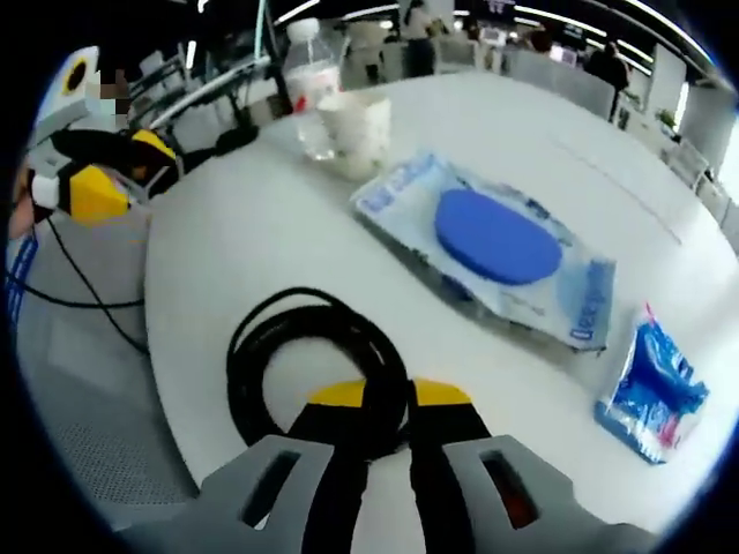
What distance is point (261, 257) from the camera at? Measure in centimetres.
18.6 cm.
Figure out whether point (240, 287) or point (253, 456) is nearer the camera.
Point (253, 456).
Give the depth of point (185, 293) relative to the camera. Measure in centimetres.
17.3 cm.
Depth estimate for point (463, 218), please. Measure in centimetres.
17.2 cm.
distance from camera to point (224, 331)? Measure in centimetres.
14.9 cm.
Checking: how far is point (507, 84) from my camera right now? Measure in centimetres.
55.3 cm.
